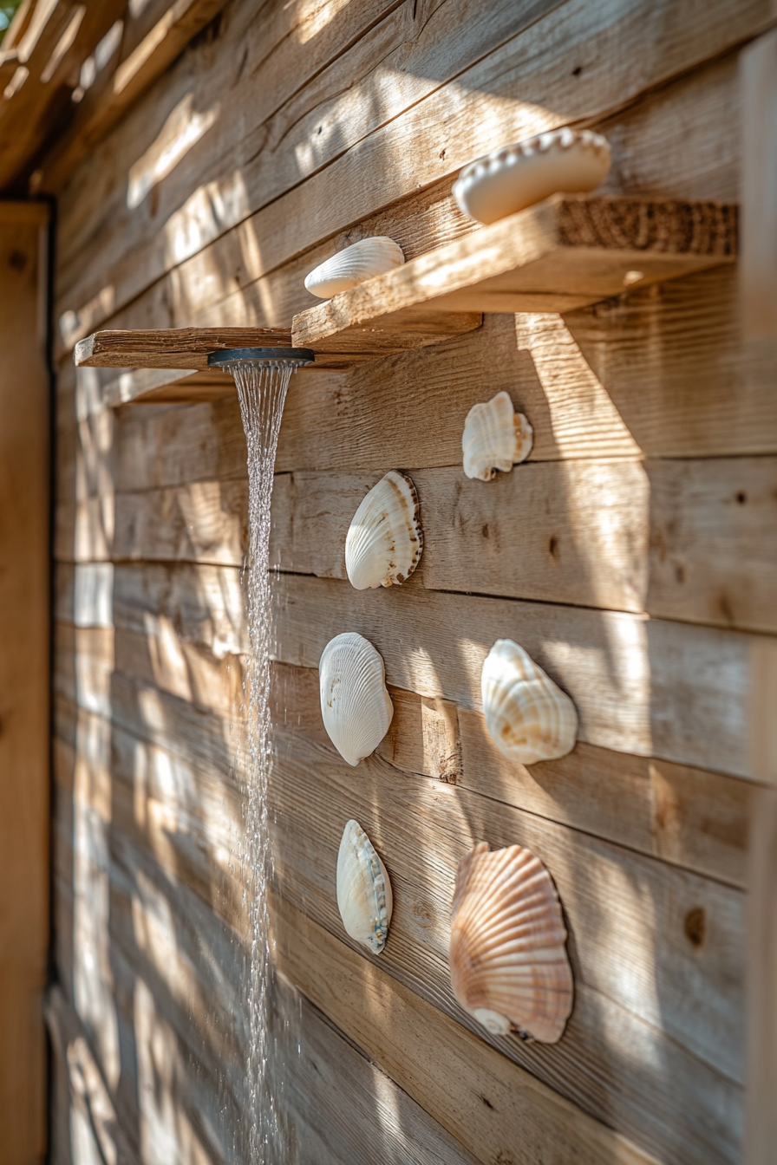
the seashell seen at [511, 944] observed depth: 1.000 metres
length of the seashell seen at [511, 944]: 0.130 metres
